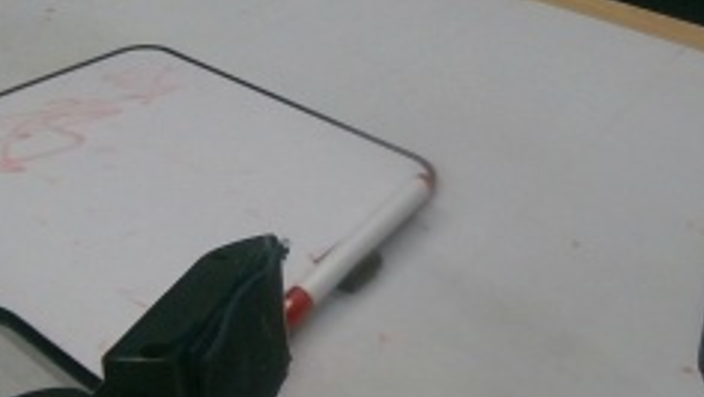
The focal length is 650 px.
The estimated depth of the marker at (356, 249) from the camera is 0.240 m.
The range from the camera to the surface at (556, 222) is 0.260 m.
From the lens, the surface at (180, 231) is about 0.252 m away.
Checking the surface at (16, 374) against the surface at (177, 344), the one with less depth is the surface at (177, 344).
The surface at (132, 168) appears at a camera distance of 0.285 m.
